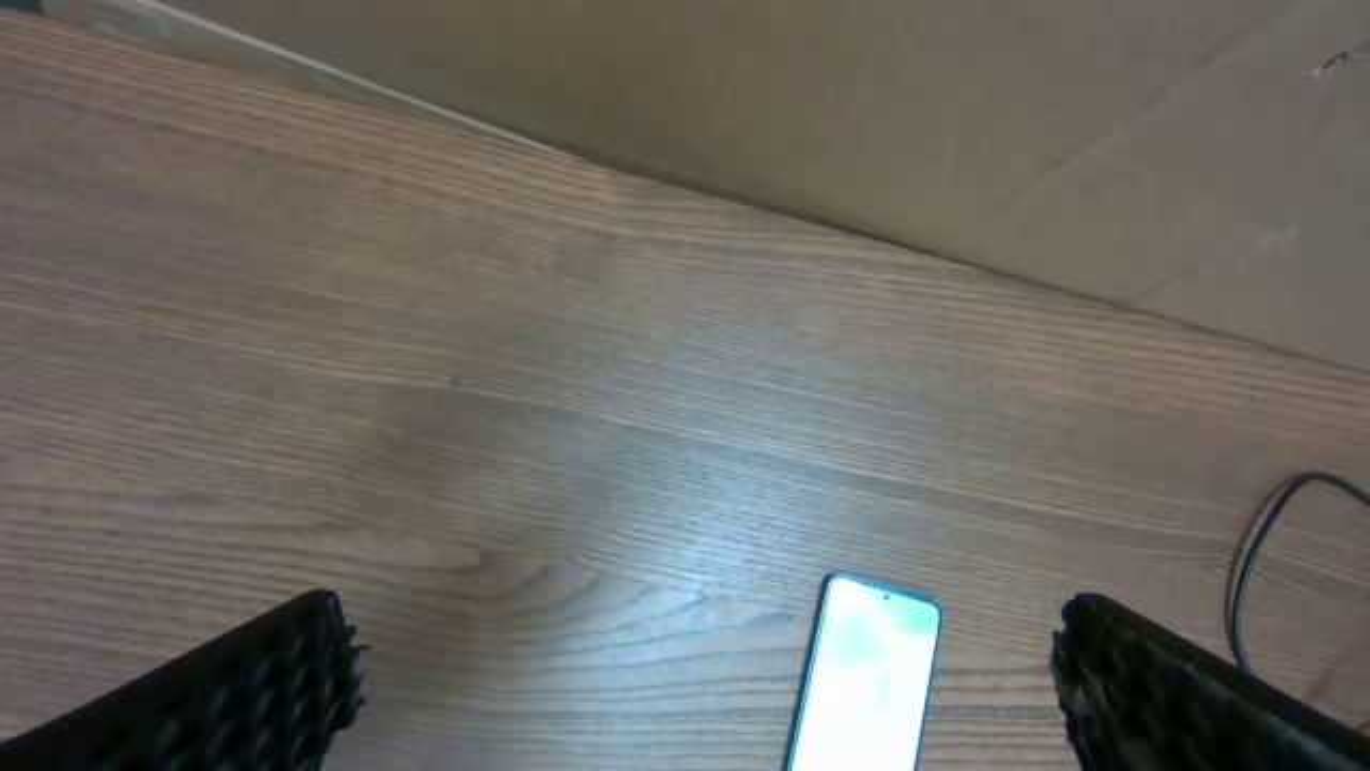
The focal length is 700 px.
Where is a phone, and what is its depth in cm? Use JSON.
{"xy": [868, 682], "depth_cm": 40.6}
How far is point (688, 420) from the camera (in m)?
0.43
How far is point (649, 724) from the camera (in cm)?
38.8
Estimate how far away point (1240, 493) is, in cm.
49.1
